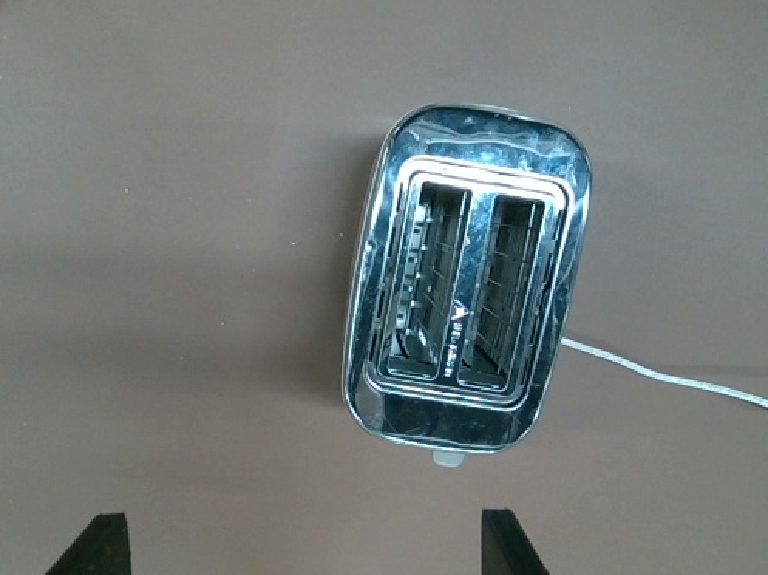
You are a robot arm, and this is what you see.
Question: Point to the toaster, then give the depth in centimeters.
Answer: (467, 292), 42.7 cm

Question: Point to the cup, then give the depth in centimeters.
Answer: No cup in this image

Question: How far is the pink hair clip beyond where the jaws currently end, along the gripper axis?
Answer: Can't see any pink hair clip

